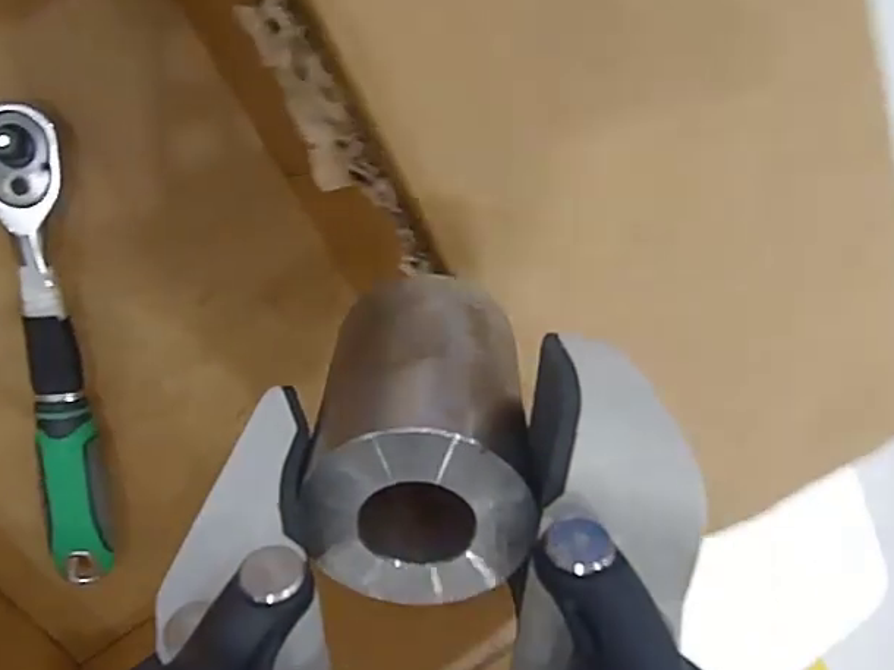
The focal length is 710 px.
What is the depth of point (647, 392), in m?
0.109
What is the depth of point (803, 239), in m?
0.202
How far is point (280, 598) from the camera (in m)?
0.083
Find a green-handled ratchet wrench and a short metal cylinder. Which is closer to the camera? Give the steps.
Green-handled ratchet wrench: pixel (13, 138), depth ≈ 25.5 cm
Short metal cylinder: pixel (416, 483), depth ≈ 11.4 cm
Depths: 11.4 < 25.5
Closer to the camera: short metal cylinder
